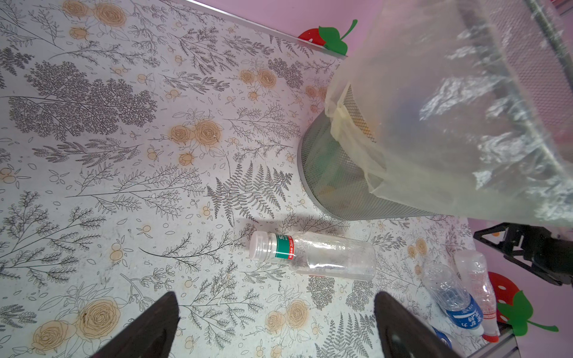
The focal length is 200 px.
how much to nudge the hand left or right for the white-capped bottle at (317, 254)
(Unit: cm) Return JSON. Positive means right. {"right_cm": 5.4}
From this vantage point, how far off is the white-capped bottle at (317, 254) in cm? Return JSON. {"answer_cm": 28.8}
